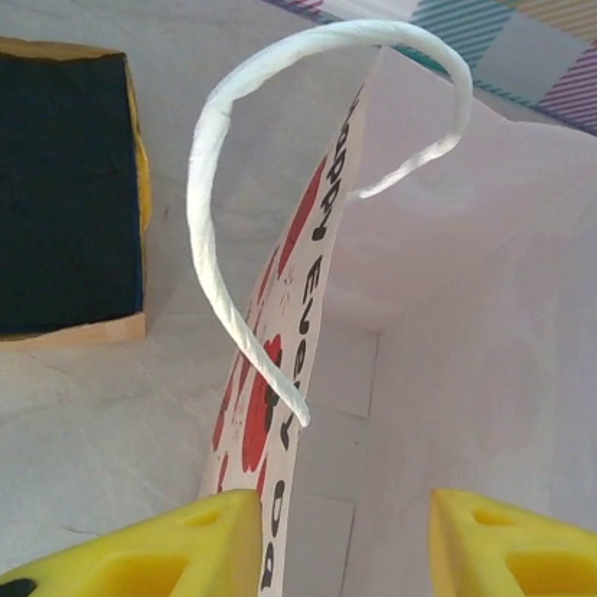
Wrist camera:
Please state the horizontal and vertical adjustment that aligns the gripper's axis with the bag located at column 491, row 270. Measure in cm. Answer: 8.1 centimeters to the right; 4.5 centimeters down
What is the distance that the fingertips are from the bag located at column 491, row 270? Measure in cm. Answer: 23.4 centimeters
